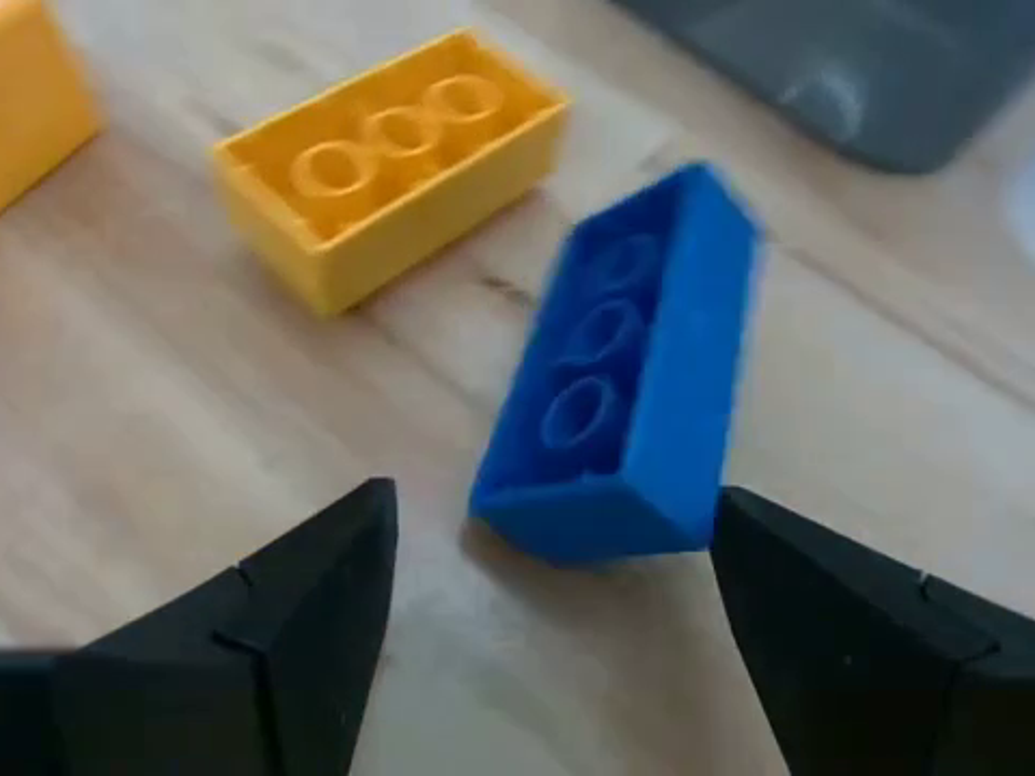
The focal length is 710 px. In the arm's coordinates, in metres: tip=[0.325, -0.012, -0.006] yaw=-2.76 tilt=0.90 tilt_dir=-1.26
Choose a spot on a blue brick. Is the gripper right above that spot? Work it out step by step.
Blue brick: at (622, 399)
Where the gripper would land: (560, 512)
Offset right in the picture ≈ 0.006 m
Offset up in the picture ≈ 0.010 m
Picture right, in the arm's axes = (cos(yaw), sin(yaw)) = (cos(-2.76), sin(-2.76)) = (-0.928, -0.372)
Picture up, in the arm's axes = (-sin(yaw), cos(yaw)) = (0.372, -0.928)
Move = offset right × picture right + offset up × picture up = 0.006 × (-0.928, -0.372) + 0.010 × (0.372, -0.928) = (-0.002, -0.012) m
Target = tip + move = (0.325, -0.012) + (-0.002, -0.012) = (0.323, -0.024) m
Distance to move = √((-0.002)² + (-0.012)²) = 0.012 m
Lined up (within 0.02 m)? 0.012 < 0.02, so yes
